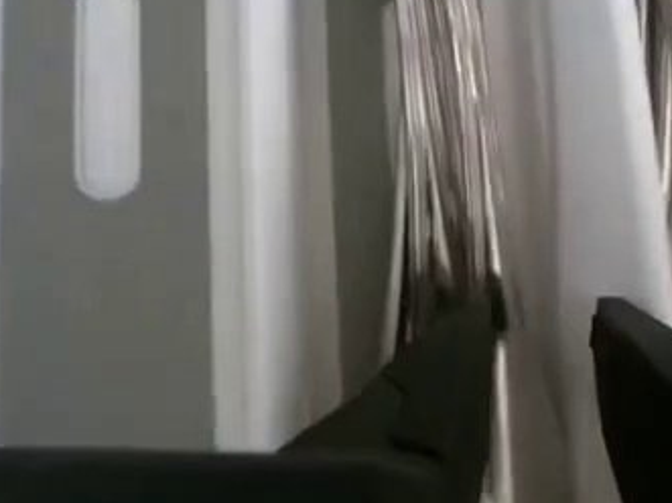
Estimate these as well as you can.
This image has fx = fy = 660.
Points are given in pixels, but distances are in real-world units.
Pixel (386, 49) and pixel (242, 142) sit about 3 centimeters from each other.
Pixel (185, 274) and pixel (508, 175) sit about 6 centimeters from each other.
Pixel (496, 459) and pixel (238, 388) sit about 5 centimeters from each other.
From where the picture was taken, pixel (185, 274) is about 13 centimeters away.
The camera is separated from pixel (386, 49) by 13 centimeters.
Pixel (323, 341) lies at roughly 12 centimeters from the camera.
In camera coordinates, pixel (496, 459) has a depth of 11 centimeters.
